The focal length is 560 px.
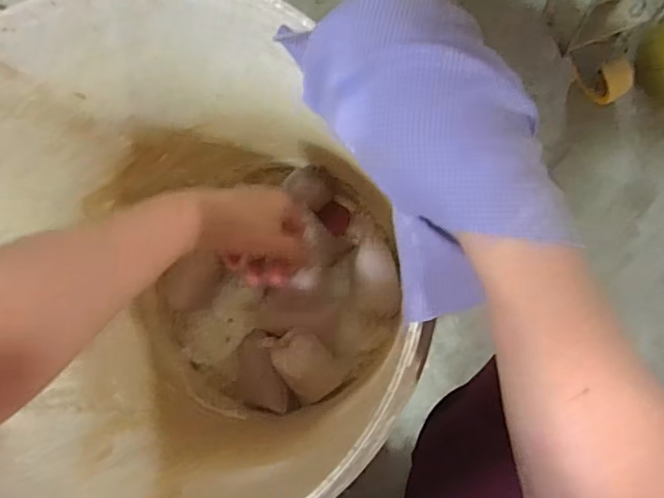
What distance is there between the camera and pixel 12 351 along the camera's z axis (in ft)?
0.90

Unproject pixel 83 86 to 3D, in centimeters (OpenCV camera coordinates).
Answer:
(-16.3, -11.0, 40.3)

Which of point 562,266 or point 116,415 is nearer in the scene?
point 562,266

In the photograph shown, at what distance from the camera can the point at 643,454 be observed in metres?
0.21

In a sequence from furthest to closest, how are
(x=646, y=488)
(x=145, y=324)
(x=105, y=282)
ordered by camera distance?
(x=145, y=324), (x=105, y=282), (x=646, y=488)

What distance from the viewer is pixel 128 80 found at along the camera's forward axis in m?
0.41

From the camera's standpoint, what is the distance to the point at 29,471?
362 millimetres

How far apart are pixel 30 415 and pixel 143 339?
0.596 feet

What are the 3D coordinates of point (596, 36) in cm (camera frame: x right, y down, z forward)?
(26.8, -21.5, 52.3)

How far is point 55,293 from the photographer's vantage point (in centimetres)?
29.8

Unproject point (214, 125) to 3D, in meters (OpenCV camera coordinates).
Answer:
(-0.099, -0.110, 0.510)

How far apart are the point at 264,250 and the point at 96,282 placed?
0.14m

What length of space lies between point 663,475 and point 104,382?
42.8cm

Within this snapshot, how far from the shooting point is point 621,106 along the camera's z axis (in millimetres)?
597

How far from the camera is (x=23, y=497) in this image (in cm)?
34.3

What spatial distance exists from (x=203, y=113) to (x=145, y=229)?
156mm

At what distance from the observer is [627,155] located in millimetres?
592

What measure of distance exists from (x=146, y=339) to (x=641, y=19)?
58.5cm

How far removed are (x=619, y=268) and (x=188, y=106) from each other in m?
0.47

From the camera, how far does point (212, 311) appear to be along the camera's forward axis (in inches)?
25.52

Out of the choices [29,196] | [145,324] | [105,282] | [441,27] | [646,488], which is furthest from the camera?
[145,324]

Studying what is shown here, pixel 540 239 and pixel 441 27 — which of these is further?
pixel 441 27
